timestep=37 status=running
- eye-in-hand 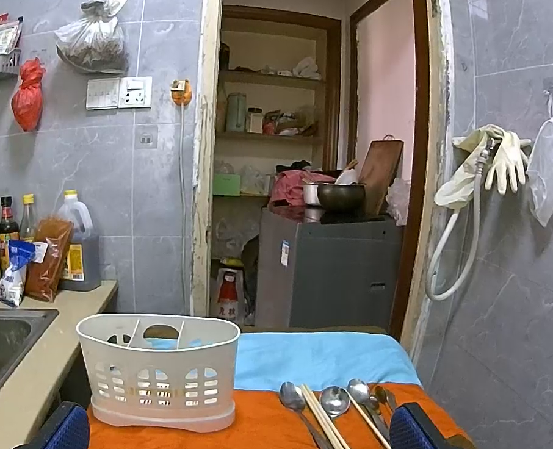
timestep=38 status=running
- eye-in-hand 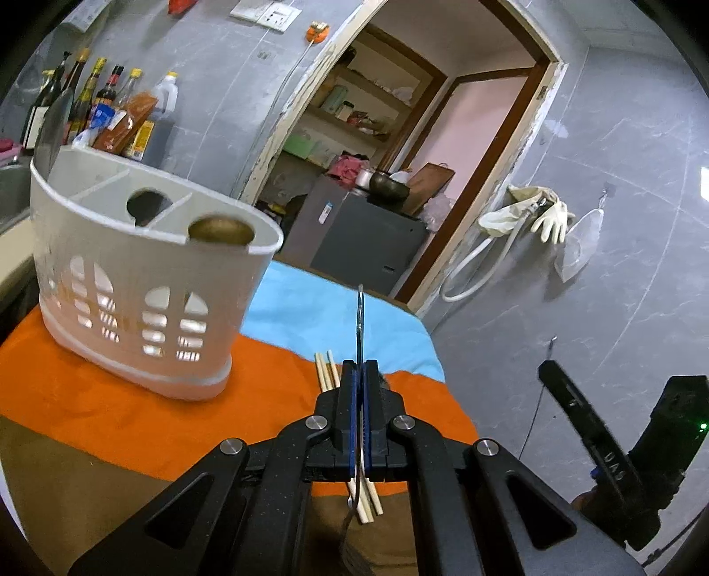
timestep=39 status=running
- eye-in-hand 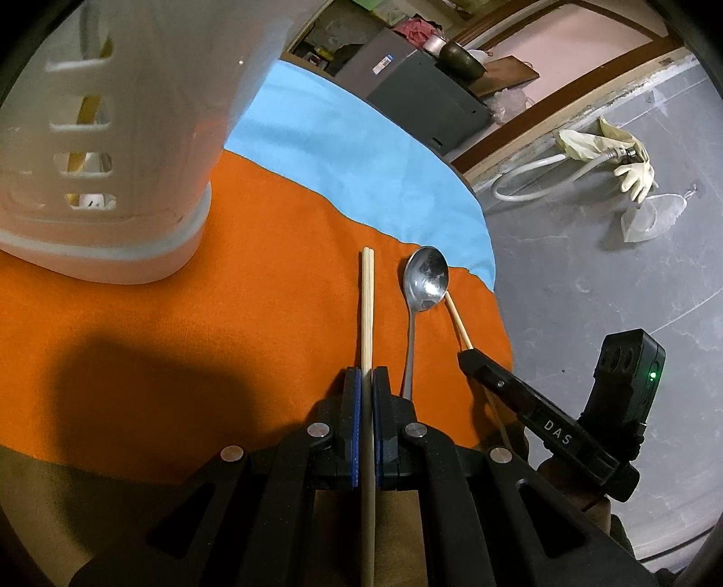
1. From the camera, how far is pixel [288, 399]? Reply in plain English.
Pixel [288, 399] is at a depth of 0.10 m.
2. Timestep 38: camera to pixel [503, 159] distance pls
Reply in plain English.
Pixel [503, 159] is at a depth of 0.80 m.
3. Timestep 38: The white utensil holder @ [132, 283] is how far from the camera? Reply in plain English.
Relative to the camera, the white utensil holder @ [132, 283] sits at a depth of 0.09 m.
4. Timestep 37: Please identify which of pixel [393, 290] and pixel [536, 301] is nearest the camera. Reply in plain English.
Between pixel [393, 290] and pixel [536, 301], the lens is nearest to pixel [536, 301].
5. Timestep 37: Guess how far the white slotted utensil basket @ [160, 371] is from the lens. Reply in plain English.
The camera is separated from the white slotted utensil basket @ [160, 371] by 0.36 m.
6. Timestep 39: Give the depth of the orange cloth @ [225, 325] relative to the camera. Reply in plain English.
From where the picture was taken, the orange cloth @ [225, 325] is about 0.10 m away.
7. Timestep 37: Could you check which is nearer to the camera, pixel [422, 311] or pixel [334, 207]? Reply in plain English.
In the depth comparison of pixel [422, 311] and pixel [334, 207], the closer one is pixel [422, 311].
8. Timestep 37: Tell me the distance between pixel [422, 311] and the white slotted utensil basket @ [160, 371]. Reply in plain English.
distance from pixel [422, 311] to the white slotted utensil basket @ [160, 371] is roughly 1.00 m
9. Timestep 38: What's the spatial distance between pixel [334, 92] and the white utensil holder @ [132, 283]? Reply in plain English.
From pixel [334, 92] to the white utensil holder @ [132, 283] it is 2.04 m.
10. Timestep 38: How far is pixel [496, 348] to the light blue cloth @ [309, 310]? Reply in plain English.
From pixel [496, 348] to the light blue cloth @ [309, 310] it is 0.72 m.
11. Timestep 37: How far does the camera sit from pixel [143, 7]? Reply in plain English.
The range from the camera to pixel [143, 7] is 0.84 m.
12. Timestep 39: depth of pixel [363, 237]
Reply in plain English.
The depth of pixel [363, 237] is 0.18 m.
